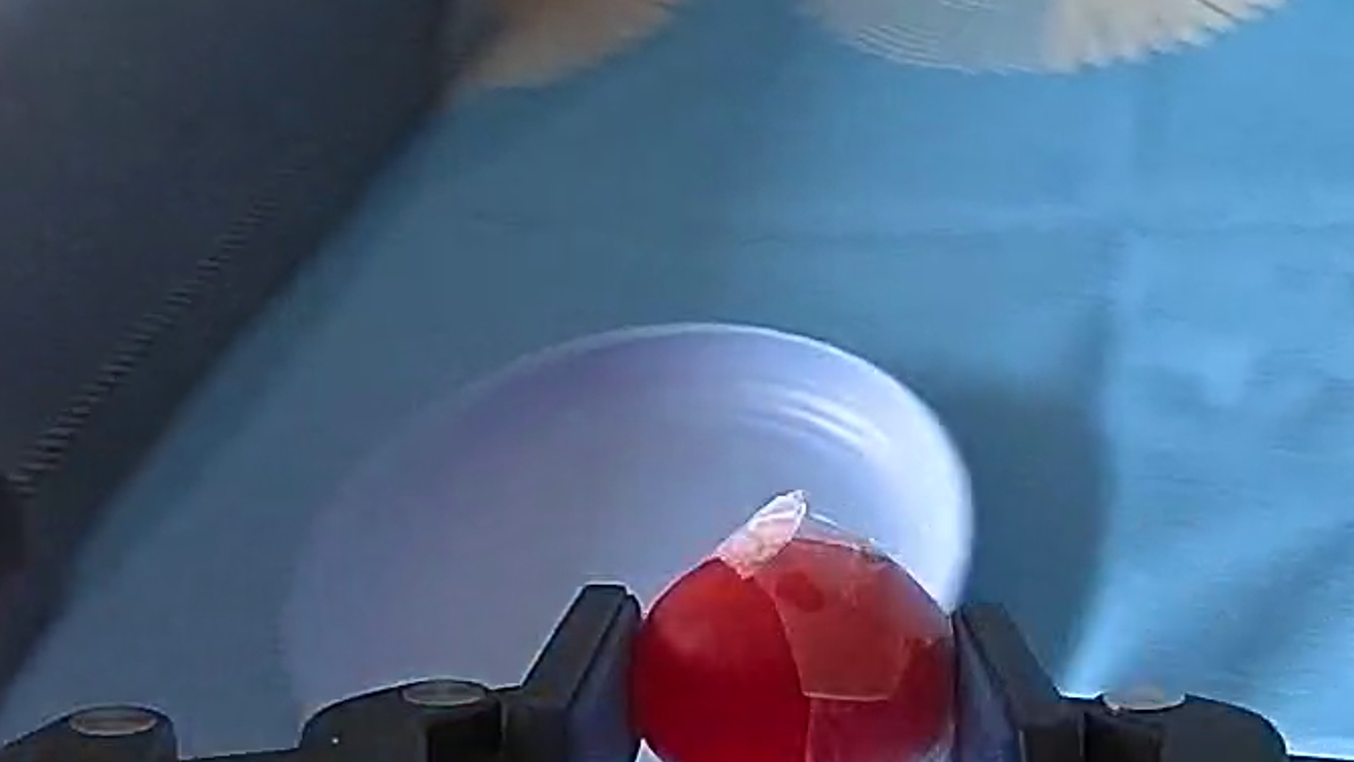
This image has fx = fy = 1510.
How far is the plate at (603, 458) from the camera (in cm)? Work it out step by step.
Actual span ~ 19.0 cm
Edges: (303, 552), (950, 441)
Span in the image = sqrt((950 - 303)**2 + (552 - 441)**2) = 656 px
Depth = focal length * actual span / span in the image = 1510 * 19.0 / 656 = 43.7 cm
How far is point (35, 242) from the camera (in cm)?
47.8
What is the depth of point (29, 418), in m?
0.460
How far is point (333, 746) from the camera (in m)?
0.088
